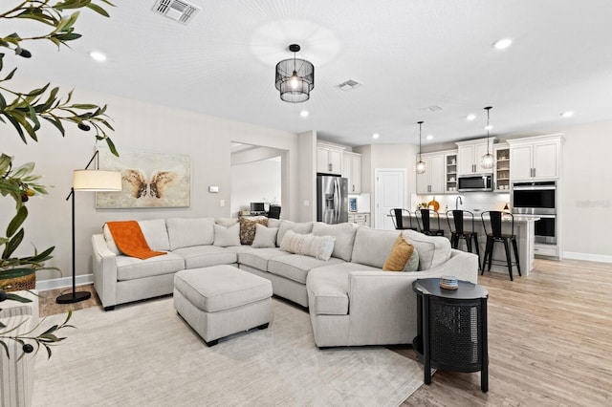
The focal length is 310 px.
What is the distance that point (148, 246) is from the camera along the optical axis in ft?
13.7

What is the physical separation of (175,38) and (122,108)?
7.26 ft

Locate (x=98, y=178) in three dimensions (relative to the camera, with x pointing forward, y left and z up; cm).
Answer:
(357, 240, 29)

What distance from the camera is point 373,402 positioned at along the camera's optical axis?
189 centimetres

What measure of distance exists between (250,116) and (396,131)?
10.6 ft

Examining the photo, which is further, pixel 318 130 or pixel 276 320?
pixel 318 130

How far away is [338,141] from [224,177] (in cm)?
338

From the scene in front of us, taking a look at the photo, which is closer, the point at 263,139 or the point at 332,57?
the point at 332,57

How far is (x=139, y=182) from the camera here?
469cm

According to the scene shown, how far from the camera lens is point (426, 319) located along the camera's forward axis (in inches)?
82.9

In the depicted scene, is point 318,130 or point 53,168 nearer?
point 53,168

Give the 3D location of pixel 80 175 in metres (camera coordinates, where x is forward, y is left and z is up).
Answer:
(3.53, 2.58, 0.32)

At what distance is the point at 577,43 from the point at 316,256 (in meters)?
3.41

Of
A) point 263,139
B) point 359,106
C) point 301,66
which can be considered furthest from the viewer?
point 263,139

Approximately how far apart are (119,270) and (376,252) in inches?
113

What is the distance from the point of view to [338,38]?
2.90m

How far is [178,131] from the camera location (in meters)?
5.14

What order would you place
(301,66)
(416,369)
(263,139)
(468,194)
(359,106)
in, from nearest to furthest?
1. (416,369)
2. (301,66)
3. (359,106)
4. (263,139)
5. (468,194)

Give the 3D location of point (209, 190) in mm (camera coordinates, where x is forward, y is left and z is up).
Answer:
(5527, 1726, 232)

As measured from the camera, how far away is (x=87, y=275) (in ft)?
14.1

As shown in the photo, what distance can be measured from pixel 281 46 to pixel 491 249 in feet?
14.5

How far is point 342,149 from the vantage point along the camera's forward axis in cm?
751

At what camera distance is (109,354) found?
7.95 feet
